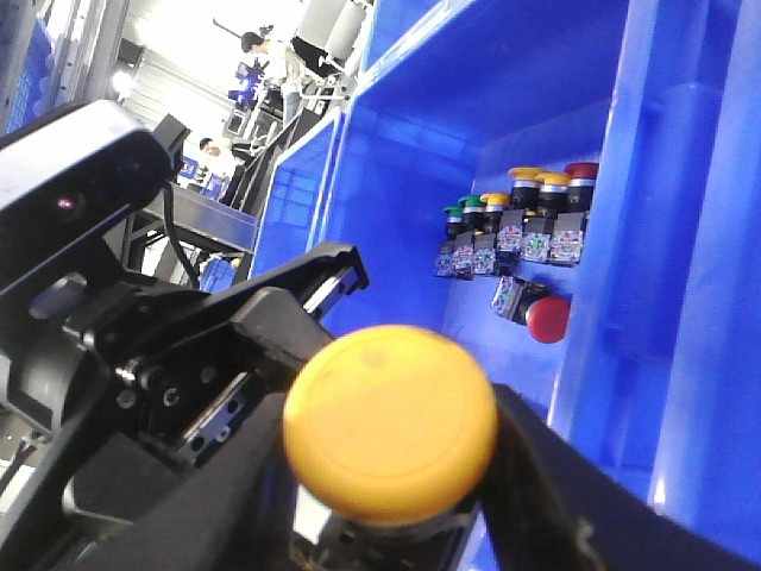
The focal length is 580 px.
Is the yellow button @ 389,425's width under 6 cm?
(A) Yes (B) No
(A) Yes
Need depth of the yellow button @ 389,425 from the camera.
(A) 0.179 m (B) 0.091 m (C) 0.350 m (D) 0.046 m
(B) 0.091 m
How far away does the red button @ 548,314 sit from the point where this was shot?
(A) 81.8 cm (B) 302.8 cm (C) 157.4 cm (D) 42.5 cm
(D) 42.5 cm
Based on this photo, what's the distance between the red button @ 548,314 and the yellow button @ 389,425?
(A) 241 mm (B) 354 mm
(B) 354 mm
